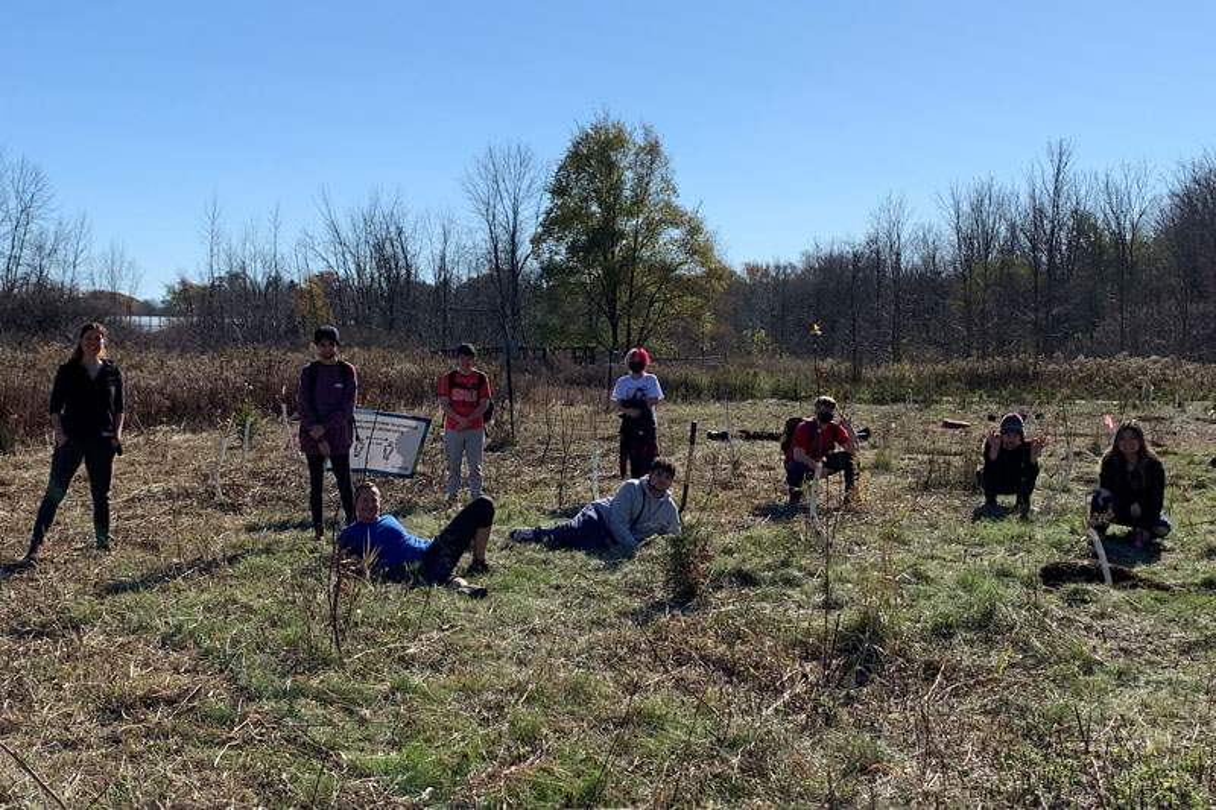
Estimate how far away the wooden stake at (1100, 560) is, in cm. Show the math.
Edges: (1092, 527), (1110, 585)
Actual size ≈ 37.9 cm
Size in the image = √((1110 − 1092)² + (585 − 527)²) = 61 px
Focal length ≈ 930 px
Distance = focal length × actual size ÷ size in the image = 930 × 37.9 ÷ 61 = 577.8 cm
